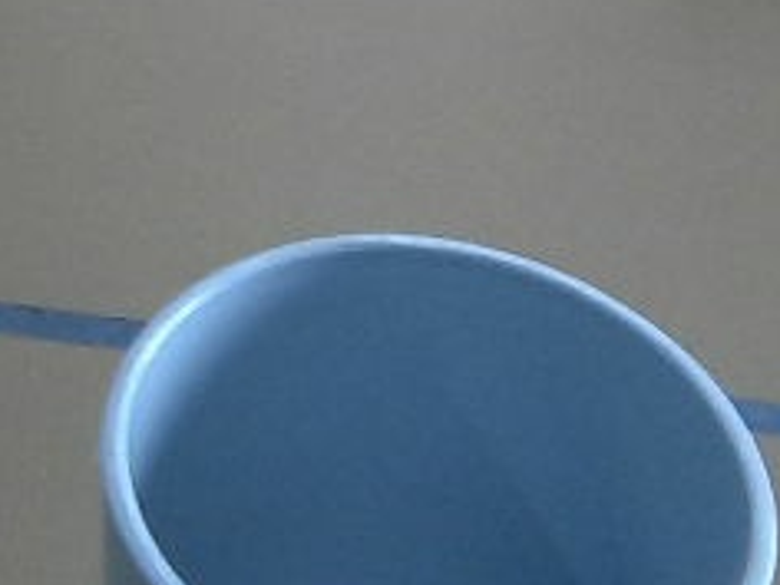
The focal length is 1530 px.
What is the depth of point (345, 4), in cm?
49.3
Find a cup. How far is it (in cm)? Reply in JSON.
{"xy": [437, 523], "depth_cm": 22.8}
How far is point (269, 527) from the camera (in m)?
0.23
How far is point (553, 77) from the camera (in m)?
0.47
